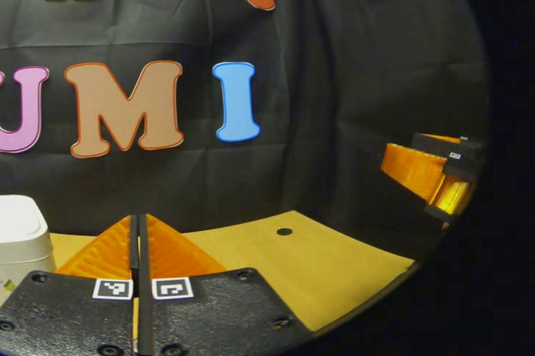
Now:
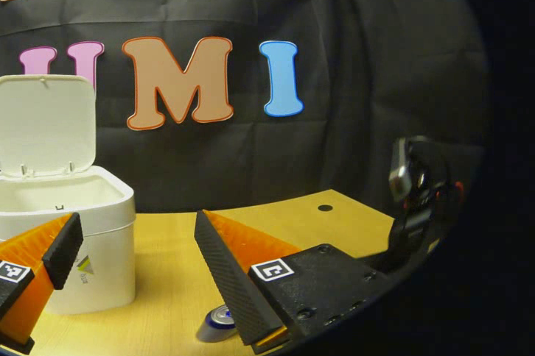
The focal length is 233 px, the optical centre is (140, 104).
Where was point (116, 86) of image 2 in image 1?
[61, 112]
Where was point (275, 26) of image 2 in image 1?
[232, 46]
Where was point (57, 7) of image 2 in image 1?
[7, 29]
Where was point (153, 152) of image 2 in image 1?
[100, 179]
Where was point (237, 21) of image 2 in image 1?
[189, 43]
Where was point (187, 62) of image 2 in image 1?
[132, 88]
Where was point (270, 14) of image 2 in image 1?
[226, 33]
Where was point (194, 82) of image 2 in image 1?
[140, 109]
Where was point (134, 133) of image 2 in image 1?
[79, 160]
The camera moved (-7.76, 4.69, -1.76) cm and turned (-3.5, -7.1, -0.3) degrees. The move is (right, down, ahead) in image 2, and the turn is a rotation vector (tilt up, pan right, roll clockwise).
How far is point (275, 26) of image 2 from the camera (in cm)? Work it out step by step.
In image 1: (232, 46)
Lens distortion: too large to triangulate
Depth ≈ 62.9 cm
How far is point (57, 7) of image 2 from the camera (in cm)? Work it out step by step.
In image 1: (7, 29)
Lens distortion: too large to triangulate
Depth ≈ 71.2 cm
